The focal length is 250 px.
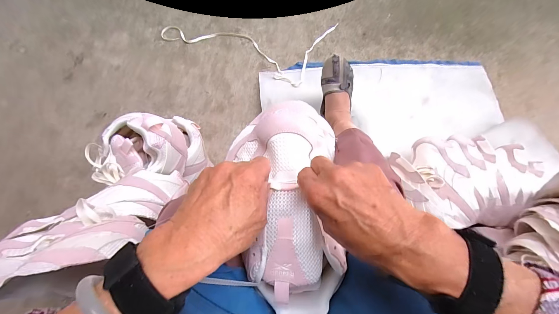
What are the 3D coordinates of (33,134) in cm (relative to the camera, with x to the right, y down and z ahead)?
(-71.5, -6.5, 72.1)

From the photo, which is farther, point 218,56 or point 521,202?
point 218,56

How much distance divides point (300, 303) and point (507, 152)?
28.30 inches

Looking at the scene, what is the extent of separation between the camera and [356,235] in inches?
7.64

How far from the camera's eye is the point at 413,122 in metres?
0.786

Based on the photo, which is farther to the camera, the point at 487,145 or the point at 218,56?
the point at 218,56

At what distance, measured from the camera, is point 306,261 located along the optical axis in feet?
0.856

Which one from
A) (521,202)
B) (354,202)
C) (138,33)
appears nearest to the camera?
(354,202)

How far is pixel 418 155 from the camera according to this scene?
674 millimetres

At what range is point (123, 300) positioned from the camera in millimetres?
153

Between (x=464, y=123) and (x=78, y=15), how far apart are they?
1373 millimetres

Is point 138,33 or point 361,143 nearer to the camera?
point 361,143

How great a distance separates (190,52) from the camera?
85.8 cm

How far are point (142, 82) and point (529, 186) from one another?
109.7 cm

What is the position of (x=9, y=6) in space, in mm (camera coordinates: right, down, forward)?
(-1002, -560, 922)

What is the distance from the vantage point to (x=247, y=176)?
0.215 meters

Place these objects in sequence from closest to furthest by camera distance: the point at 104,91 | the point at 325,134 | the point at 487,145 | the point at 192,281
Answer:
the point at 192,281, the point at 325,134, the point at 487,145, the point at 104,91

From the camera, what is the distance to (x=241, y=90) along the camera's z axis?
2.647ft

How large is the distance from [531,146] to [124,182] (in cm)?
102.7

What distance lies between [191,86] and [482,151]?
861 mm

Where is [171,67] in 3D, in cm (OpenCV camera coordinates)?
(-36.3, -30.1, 83.6)

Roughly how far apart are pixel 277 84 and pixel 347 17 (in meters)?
0.411

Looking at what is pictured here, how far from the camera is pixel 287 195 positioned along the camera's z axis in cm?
27.5
